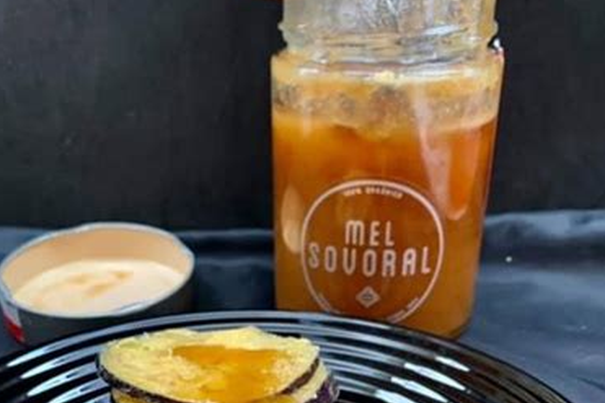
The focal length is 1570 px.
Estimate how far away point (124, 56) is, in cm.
74.3
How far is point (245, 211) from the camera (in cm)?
79.2
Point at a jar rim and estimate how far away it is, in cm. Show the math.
Location: (393, 15)
Endpoints: (281, 23), (494, 7)
Span in pixels = sqrt((494 - 281)**2 + (23 - 7)**2) = 214 px
Actual span ~ 8.4 cm
Depth = focal length * actual span / span in pixels = 1570 * 8.4 / 214 = 61.6 cm
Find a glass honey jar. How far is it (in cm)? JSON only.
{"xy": [384, 144], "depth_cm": 62.6}
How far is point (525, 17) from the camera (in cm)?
72.7
